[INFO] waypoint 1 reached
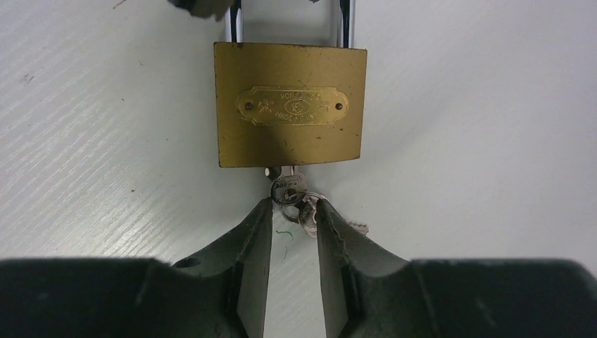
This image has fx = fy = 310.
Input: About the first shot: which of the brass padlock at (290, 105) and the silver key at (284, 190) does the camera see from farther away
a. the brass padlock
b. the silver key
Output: b
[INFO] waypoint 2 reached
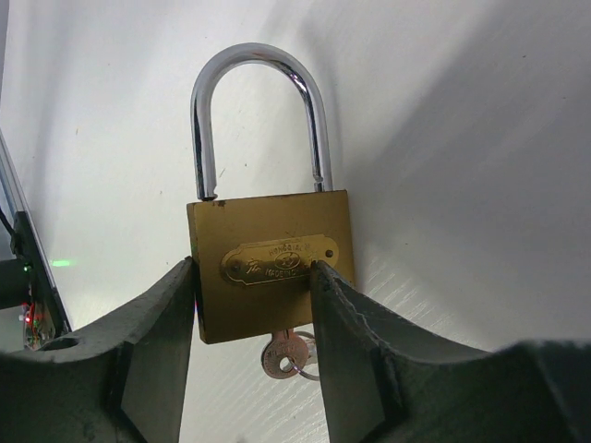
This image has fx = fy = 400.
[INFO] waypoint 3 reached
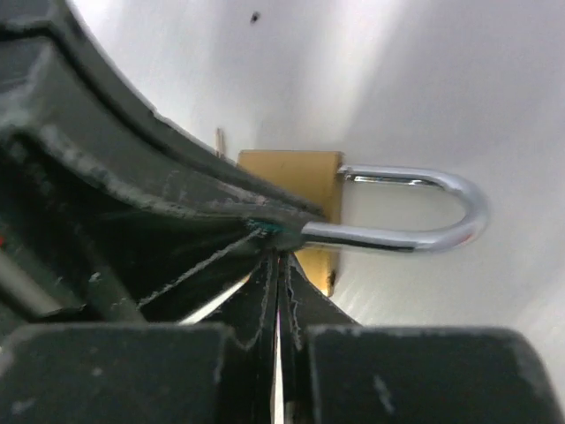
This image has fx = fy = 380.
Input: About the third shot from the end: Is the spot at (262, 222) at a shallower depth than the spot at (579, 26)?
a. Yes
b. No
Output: a
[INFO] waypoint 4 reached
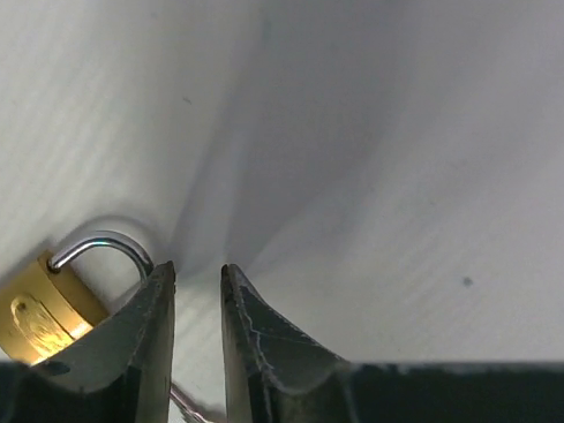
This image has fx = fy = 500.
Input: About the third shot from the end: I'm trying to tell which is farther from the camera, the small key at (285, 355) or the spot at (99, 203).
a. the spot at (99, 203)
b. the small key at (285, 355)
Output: a
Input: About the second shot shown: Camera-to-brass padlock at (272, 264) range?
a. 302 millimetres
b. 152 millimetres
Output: b
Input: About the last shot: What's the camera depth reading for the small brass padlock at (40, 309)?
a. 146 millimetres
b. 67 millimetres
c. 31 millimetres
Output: a
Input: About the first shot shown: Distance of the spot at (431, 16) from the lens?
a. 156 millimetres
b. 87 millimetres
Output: a
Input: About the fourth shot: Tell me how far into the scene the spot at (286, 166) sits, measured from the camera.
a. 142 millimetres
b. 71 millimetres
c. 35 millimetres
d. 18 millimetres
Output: a
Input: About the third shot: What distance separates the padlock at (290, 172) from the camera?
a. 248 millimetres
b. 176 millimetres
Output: b
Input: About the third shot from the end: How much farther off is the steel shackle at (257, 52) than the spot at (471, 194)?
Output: 24 millimetres
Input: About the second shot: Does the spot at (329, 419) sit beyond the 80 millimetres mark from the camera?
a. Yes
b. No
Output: a
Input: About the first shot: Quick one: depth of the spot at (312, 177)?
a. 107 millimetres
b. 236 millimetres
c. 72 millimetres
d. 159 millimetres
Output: d
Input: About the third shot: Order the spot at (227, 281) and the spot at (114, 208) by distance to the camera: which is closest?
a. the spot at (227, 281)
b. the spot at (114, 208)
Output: b
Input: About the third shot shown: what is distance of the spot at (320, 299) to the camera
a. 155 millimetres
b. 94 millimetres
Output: b
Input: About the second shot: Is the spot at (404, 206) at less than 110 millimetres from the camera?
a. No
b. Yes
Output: a
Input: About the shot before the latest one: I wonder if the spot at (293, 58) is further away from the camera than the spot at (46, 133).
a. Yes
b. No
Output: a
